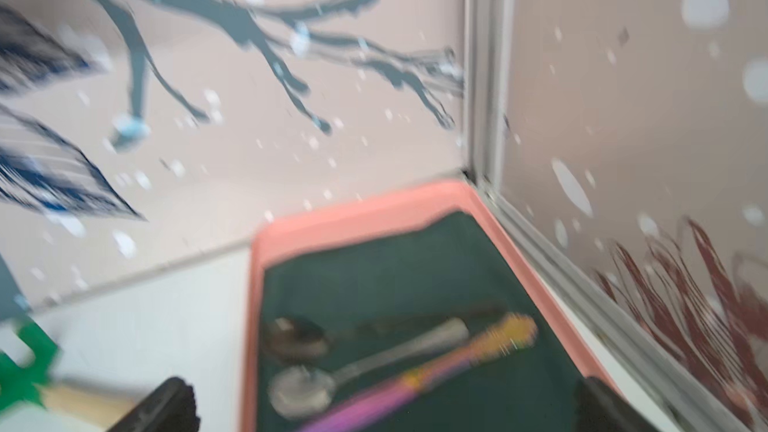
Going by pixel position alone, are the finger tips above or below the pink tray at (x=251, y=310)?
The finger tips appear below the pink tray at (x=251, y=310) in the photo.
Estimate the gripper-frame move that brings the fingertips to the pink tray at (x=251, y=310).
The TCP reaches the pink tray at (x=251, y=310) after a tool-frame translation of 0.116 m left, 0.177 m down and 0.206 m forward.
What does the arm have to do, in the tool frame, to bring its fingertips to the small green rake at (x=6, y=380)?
The gripper should go 0.303 m left, 0.193 m down and 0.149 m forward.
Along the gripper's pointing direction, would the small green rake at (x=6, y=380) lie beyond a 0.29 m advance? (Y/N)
N
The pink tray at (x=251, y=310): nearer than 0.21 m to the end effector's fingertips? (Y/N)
N
